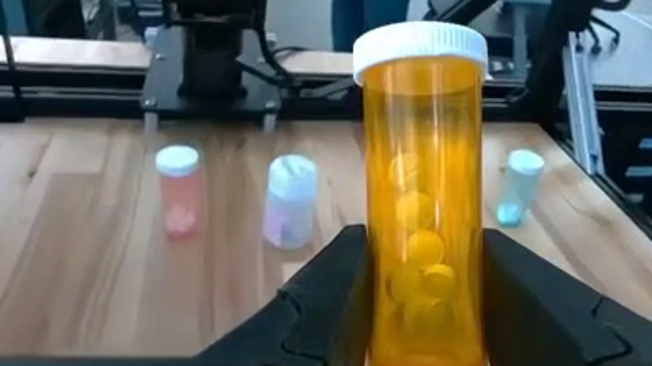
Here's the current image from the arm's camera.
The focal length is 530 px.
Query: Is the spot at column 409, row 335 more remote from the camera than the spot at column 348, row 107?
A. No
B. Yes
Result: A
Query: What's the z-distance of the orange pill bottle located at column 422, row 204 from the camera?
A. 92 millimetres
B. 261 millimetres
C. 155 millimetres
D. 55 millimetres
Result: A
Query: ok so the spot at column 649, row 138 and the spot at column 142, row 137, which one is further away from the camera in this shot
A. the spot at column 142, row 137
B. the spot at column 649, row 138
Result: B
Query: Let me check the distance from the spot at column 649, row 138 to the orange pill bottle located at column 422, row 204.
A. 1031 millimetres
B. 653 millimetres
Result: B
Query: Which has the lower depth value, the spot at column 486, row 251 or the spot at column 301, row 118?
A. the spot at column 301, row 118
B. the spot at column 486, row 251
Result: B
